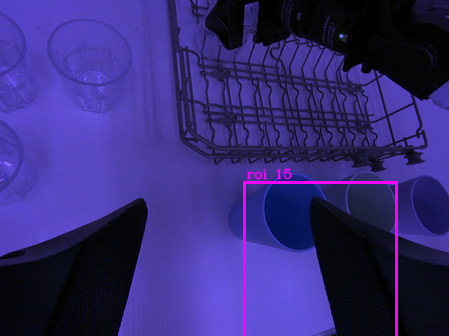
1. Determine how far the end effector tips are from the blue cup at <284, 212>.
approximately 0.240m
